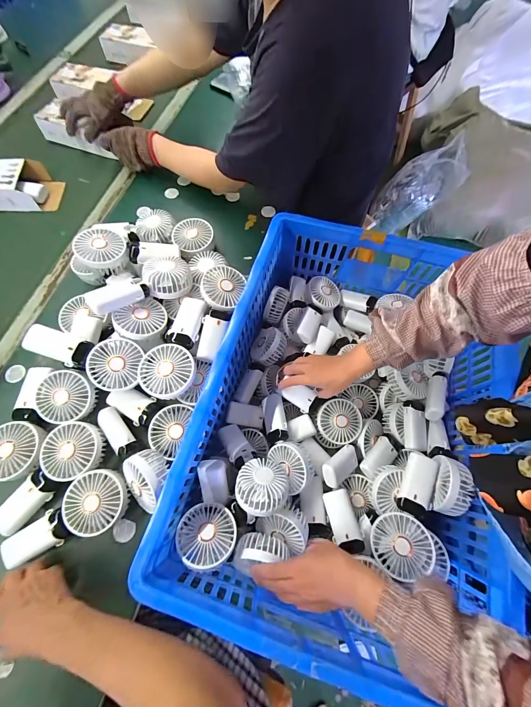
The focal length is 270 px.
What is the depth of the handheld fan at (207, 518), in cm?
43.1
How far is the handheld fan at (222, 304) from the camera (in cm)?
49.6
